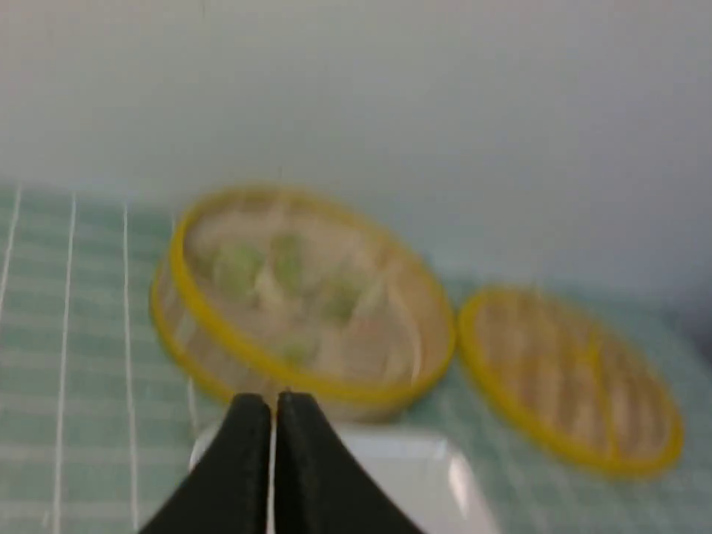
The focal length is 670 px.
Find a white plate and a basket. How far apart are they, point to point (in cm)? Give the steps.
White plate: pixel (414, 464), depth ~ 52.9 cm
Basket: pixel (233, 366), depth ~ 48.3 cm
Offset in the image plane ~ 16.4 cm
Depth offset = 52.9 - 48.3 = 4.6 cm
Total distance = sqrt(offset in the image plane**2 + depth offset**2) = sqrt(16.4**2 + 4.6**2) = 17.0 cm
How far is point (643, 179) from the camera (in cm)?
74.2
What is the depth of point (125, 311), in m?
0.54
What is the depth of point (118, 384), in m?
0.48
